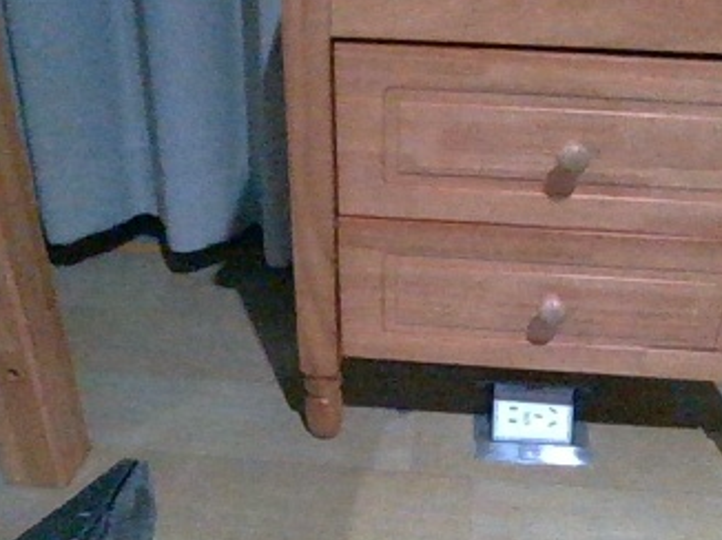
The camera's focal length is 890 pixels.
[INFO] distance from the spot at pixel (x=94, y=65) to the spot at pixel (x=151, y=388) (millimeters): 363
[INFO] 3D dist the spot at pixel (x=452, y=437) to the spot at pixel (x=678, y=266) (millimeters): 300
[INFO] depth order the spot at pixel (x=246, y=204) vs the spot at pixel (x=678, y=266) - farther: spot at pixel (x=246, y=204)
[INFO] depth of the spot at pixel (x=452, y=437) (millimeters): 889
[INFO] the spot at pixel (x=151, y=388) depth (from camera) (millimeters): 979
